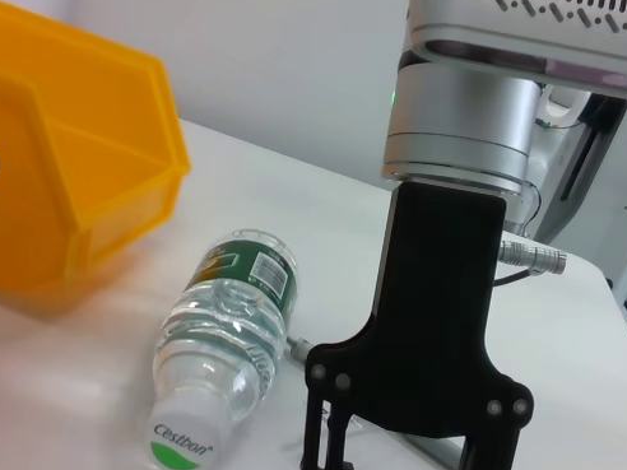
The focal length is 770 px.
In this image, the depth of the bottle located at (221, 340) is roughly 347 millimeters.
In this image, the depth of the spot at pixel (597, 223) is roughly 1975 millimeters.
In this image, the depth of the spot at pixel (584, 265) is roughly 773 millimeters.
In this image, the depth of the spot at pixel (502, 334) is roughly 565 millimeters.
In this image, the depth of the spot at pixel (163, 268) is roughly 503 millimeters.
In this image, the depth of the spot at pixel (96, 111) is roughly 507 millimeters.
